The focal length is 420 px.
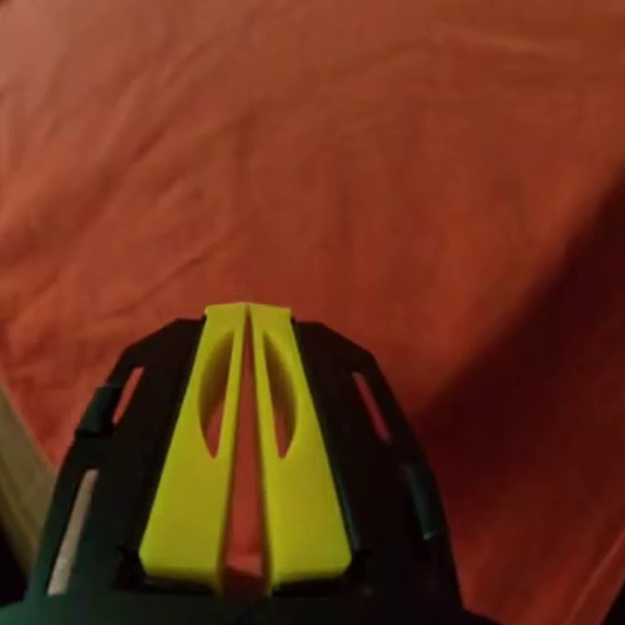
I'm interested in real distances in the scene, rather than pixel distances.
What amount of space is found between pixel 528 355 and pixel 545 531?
108mm

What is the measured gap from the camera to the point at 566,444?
0.217 m

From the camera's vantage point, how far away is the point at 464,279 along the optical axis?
0.753 feet

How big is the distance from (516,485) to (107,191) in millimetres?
354

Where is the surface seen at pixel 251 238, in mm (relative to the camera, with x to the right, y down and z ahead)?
(-38, -48, 264)

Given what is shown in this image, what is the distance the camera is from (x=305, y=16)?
0.271m

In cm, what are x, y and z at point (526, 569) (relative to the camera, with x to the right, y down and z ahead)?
(13.9, 15.5, 21.4)

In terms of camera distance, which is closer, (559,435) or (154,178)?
(559,435)

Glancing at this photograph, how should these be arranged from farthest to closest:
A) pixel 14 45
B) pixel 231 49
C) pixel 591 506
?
pixel 14 45 > pixel 231 49 > pixel 591 506

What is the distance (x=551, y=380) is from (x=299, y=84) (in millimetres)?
248

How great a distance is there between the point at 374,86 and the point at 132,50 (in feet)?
0.738

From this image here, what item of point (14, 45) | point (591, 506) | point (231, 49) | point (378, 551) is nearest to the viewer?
point (378, 551)

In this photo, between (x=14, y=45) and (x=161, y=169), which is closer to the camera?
(x=161, y=169)

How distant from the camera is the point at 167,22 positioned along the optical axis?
0.993 ft

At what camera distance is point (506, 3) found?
23.2cm

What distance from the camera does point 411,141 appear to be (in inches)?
9.62

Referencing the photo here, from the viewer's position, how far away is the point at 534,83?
225mm

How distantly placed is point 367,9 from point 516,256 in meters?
0.203

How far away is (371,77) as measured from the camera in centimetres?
25.4

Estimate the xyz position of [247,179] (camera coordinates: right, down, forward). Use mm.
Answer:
(-42, -90, 270)

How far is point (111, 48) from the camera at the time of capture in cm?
31.5

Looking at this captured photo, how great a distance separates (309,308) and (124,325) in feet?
0.442
